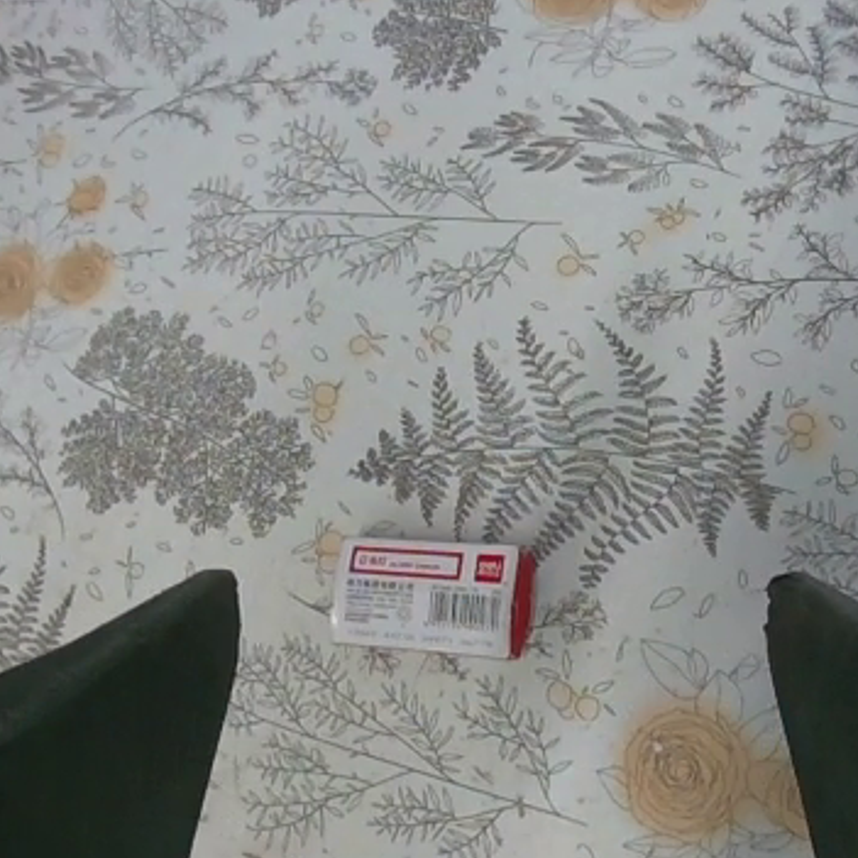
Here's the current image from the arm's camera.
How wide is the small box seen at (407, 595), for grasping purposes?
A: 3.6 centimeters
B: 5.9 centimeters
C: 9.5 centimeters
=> A: 3.6 centimeters
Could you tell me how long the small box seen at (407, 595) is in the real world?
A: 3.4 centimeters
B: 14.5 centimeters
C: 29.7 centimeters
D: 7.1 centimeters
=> D: 7.1 centimeters
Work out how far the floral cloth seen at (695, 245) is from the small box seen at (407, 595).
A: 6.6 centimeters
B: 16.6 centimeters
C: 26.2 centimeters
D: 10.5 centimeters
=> B: 16.6 centimeters
